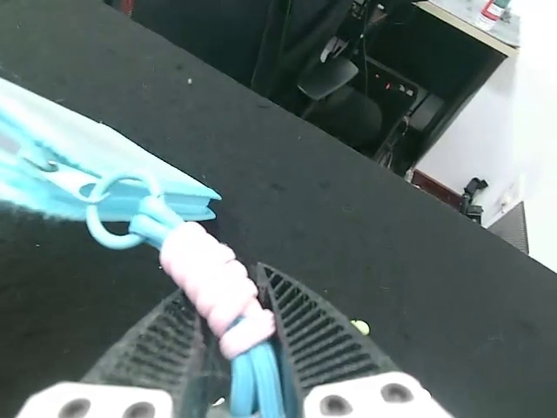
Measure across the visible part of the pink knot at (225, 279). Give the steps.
Real span ≈ 1.7 cm
Edges: (193, 302), (244, 267)
Span in the image = √((244 − 193)² + (302 − 267)²) = 62 px
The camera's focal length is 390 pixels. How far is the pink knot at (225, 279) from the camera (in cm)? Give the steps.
Distance from the camera = focal length × real span ÷ span in the image = 390 × 1.7 ÷ 62 = 10.7 cm
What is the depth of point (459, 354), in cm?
30.5
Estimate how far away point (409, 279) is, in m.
0.337
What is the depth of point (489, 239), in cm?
40.6
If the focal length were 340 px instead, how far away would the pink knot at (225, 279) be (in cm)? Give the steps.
Distance from the camera = focal length × real span ÷ span in the image = 340 × 1.7 ÷ 62 = 9.3 cm
